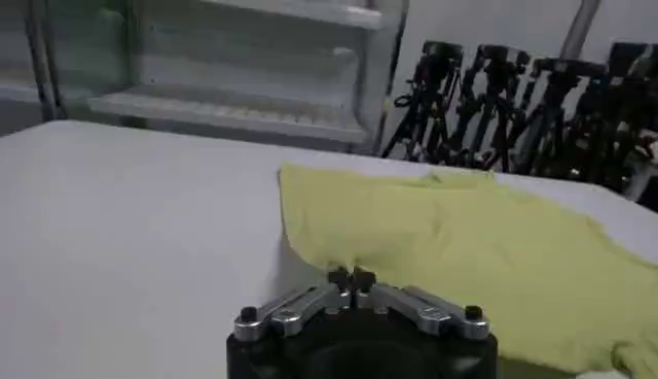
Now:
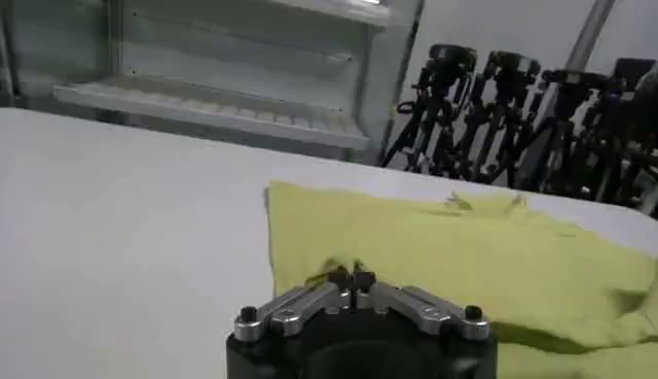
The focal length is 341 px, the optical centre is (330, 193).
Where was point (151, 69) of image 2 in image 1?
[168, 77]
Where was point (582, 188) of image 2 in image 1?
[571, 171]
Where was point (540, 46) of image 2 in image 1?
[533, 38]
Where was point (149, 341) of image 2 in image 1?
[194, 266]
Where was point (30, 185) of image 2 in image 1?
[97, 176]
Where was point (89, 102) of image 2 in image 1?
[118, 110]
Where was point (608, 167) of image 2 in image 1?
[598, 149]
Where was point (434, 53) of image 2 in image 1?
[426, 49]
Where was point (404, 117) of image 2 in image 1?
[401, 111]
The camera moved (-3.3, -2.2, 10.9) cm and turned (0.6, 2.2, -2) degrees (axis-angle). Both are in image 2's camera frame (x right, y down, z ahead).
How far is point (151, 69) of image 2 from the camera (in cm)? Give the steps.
In image 1: (168, 77)
Lens distortion: small
Corrected for the turn = (168, 77) rotated by (-0.6, -2.2, 2) degrees = (156, 73)
Disparity in x = 156 − 151 = 5 px, too small to triangulate
Depth ≈ 126.6 cm
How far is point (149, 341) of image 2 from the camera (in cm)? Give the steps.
In image 1: (194, 266)
Lens distortion: small
Corrected for the turn = (194, 266) rotated by (-0.6, -2.2, 2) degrees = (176, 266)
Disparity in y = 266 − 341 = -75 px
Pixels from centre = 266 − 193 = 73 px
Depth = (focal length × move down − pixels from centre × move ahead) ÷ disparity = (341 × (-2.2) − 73 × 10.9) ÷ (-75) = (-750.2 − 795.7) ÷ (-75) = -1545.9 ÷ (-75) = 20.6 cm
